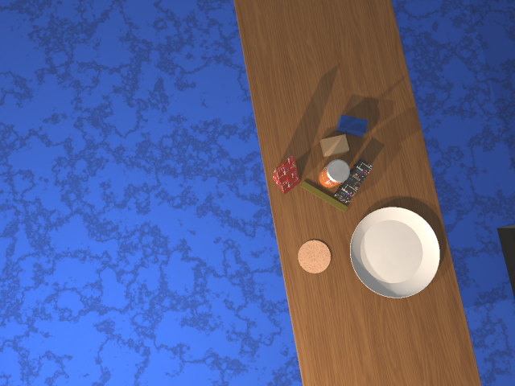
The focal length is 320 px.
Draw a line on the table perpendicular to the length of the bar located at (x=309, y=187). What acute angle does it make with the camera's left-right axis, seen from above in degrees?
59

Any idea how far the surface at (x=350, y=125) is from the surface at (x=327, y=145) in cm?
9.1

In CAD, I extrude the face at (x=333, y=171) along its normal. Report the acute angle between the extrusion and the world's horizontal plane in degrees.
89

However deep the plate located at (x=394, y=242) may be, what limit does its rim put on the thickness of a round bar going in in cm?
26.6

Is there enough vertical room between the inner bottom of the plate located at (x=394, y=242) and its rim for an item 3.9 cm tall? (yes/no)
no

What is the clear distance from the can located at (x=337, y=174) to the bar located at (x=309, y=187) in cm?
2.0

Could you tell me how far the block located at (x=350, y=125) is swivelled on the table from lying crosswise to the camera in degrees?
13

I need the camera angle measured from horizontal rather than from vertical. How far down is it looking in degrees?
84

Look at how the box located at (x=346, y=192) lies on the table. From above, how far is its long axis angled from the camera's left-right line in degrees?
55

